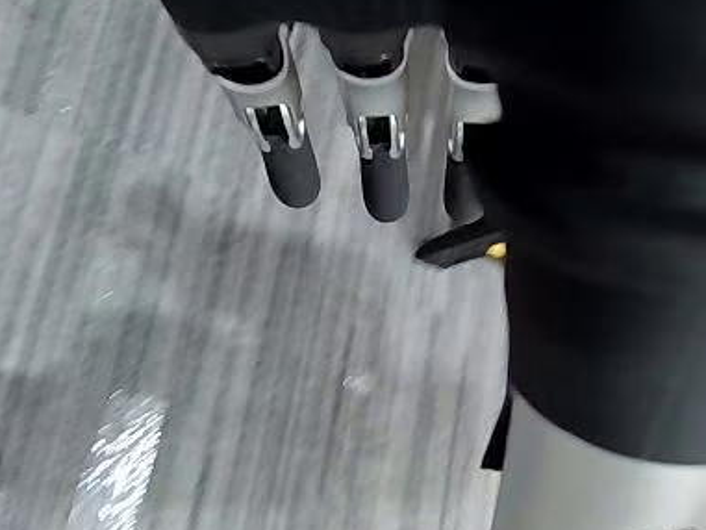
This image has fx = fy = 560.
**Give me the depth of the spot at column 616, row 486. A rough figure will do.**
about 0.08 metres

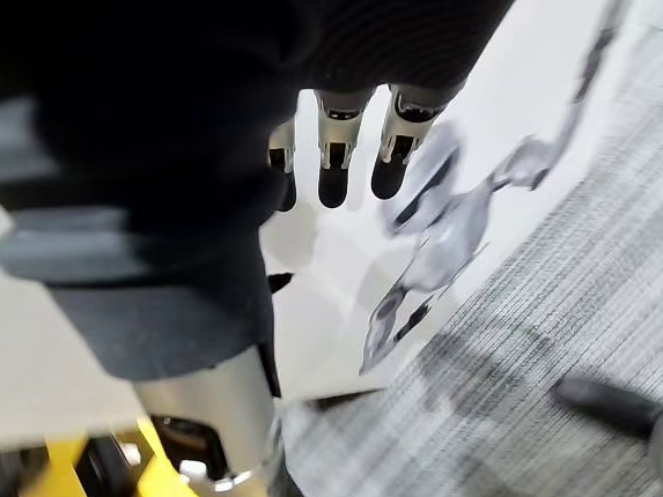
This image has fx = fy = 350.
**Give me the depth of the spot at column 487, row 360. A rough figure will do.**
about 0.54 metres

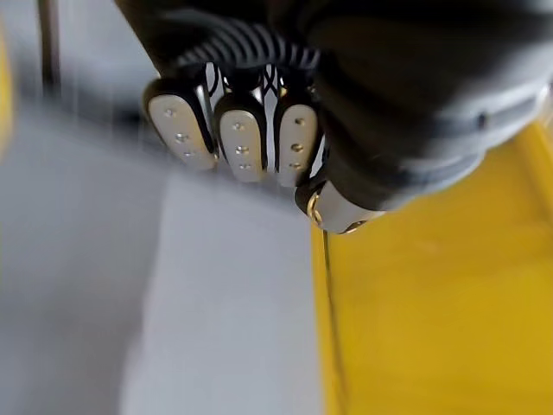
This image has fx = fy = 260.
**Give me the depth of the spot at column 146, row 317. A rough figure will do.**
about 0.65 metres

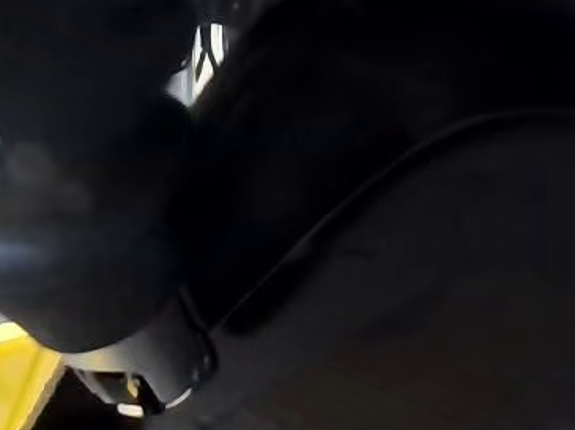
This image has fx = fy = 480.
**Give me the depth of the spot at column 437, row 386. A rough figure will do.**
about 0.09 metres

